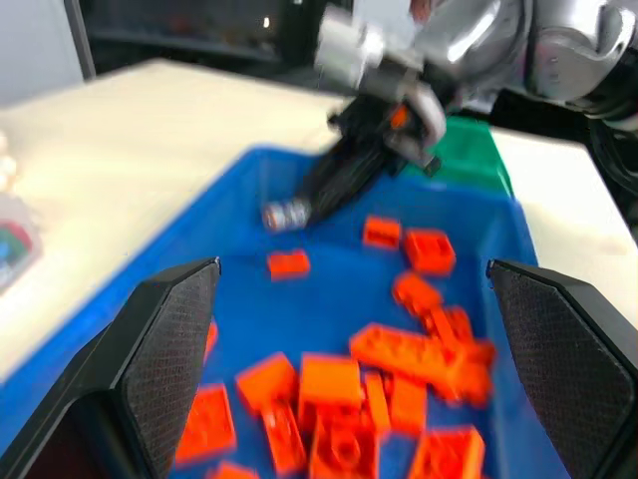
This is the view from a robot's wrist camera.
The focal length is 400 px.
> How much distance separates the camera from the surface at x=18, y=396, in cm? A rough figure will do. Spell it out.
Fifteen centimetres
> distance from camera to the surface at x=445, y=28, in cm? A rough figure will do. Spell it out.
Twenty-four centimetres
> Estimate how far from the lens the surface at x=264, y=419 is. [cm] A rough figure will do. Spell it out.
Twenty centimetres
> Please report the distance between the lens and the surface at x=142, y=337. [cm] A rough figure will do. Spell it out.
Six centimetres
> How far does the surface at x=70, y=26 sit from the surface at x=343, y=456, in cm? A rough figure will do. Spell it out.
Ninety-eight centimetres
> Measure the straight-line distance from the surface at x=264, y=419 to the surface at x=142, y=337. [cm] A rough figure will do. Spell it out.
Fifteen centimetres
> Estimate depth: the surface at x=70, y=26. [cm] A rough figure will do. Spell it out.
Eighty centimetres
